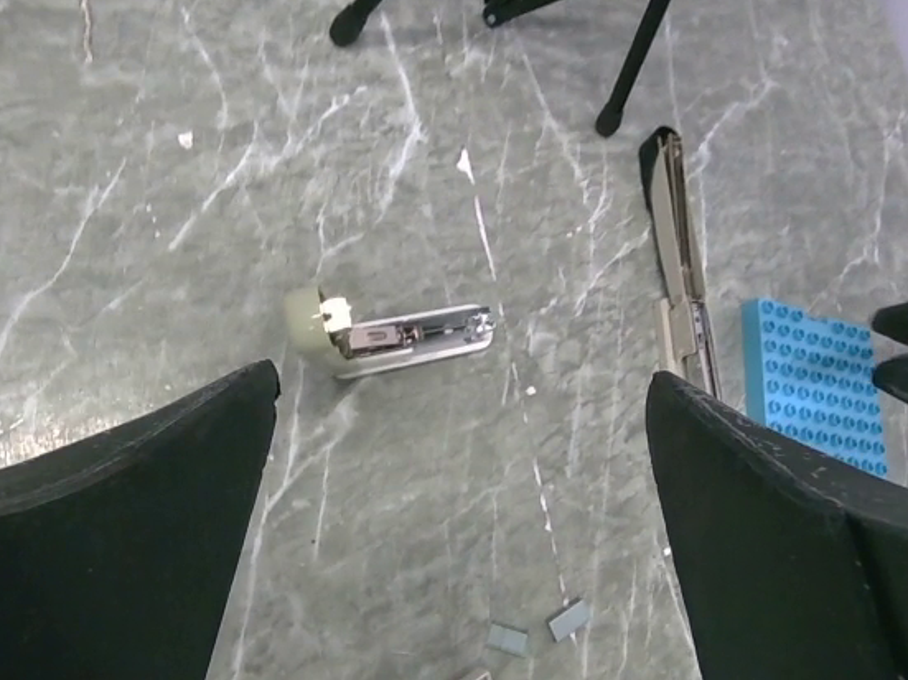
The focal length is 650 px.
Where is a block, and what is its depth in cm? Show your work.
Location: (571, 618)
Edge pixels: (552, 633), (588, 607)
Apparent size = √((588 - 552)² + (633 - 607)²) = 44 px
Physical size ≈ 2.7 cm
Distance from the camera = focal length × physical size / apparent size = 650 × 2.7 / 44 = 39.9 cm
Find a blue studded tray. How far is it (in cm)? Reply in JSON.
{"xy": [808, 366], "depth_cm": 50.6}
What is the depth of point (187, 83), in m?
0.38
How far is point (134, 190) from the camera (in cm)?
35.2
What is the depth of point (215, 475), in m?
0.12
